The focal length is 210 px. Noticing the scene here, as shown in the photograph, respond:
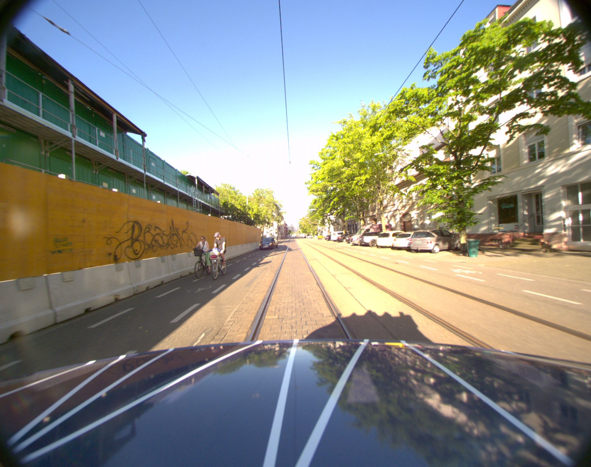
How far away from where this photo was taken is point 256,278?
8.43 metres

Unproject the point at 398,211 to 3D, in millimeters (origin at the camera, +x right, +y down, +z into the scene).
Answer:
(13670, -3236, 27729)

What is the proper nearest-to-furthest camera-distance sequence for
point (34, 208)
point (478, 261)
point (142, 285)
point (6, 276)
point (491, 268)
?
1. point (6, 276)
2. point (34, 208)
3. point (142, 285)
4. point (491, 268)
5. point (478, 261)

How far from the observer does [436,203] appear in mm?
11949

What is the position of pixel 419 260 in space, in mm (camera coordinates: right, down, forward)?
(7231, 1425, 12189)

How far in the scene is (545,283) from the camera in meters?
6.24

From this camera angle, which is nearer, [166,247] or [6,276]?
[6,276]

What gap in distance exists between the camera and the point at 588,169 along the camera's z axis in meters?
9.90

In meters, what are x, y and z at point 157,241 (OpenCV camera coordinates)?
(-5.11, 0.19, 7.65)

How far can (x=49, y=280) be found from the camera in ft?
13.7

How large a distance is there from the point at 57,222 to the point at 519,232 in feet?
68.7

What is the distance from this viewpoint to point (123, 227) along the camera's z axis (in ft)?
19.7

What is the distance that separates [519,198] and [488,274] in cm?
928

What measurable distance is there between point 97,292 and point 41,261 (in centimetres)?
142

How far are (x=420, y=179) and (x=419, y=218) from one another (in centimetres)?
429

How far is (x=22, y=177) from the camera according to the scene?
3.79 m

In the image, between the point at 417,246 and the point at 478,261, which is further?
the point at 417,246

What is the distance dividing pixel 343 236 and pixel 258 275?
100.0 feet

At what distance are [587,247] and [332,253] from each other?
13536 mm

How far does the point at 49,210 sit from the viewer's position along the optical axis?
4201 mm

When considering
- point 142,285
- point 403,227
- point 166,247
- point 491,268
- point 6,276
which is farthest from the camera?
point 403,227

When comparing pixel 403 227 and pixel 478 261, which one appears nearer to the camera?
pixel 478 261

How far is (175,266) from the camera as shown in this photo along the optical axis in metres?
8.67
